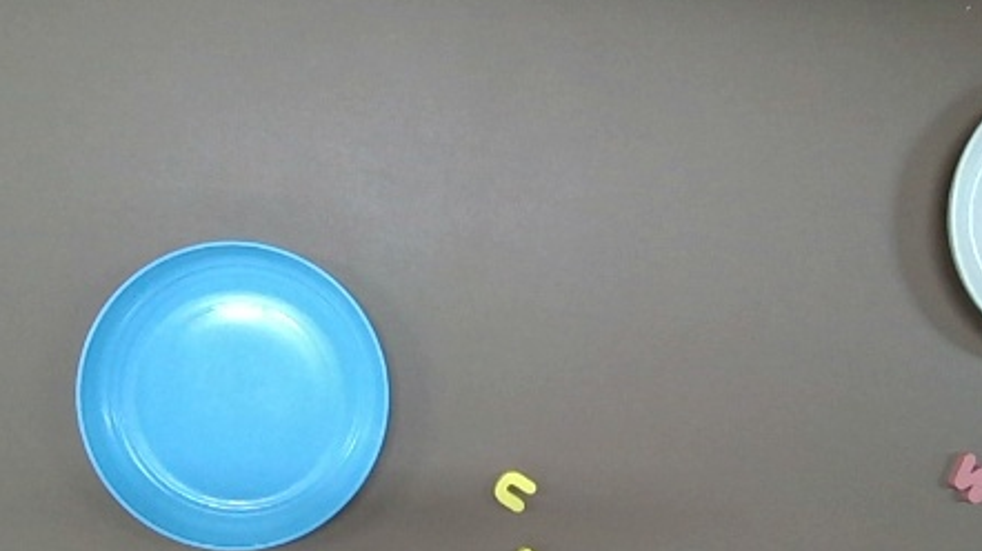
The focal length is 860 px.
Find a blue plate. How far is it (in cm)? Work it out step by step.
Position in the image: (236, 396)
Edge pixels: (76, 396), (389, 396)
Size in pixels = 389 - 76 = 313 px
Actual size: about 19.9 cm
Distance = focal length * actual size / size in pixels = 860 * 19.9 / 313 = 54.7 cm
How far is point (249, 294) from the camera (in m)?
0.563
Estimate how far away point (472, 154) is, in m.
0.569
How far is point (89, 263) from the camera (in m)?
0.565
